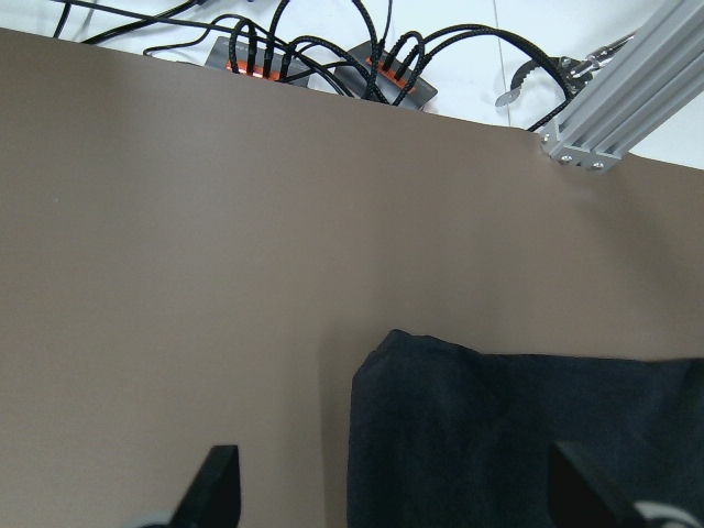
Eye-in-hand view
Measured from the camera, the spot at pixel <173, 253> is 13.8 in away.
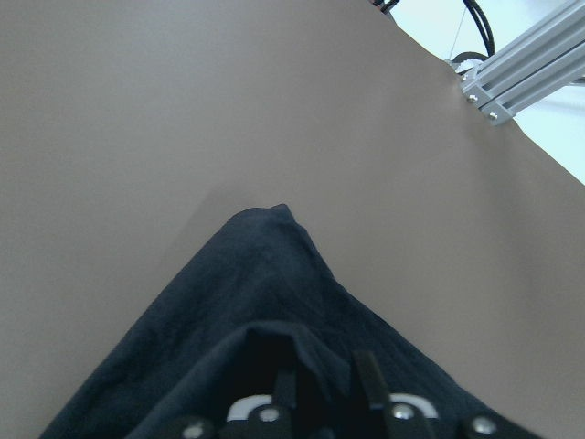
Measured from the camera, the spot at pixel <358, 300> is 13.3 in away.
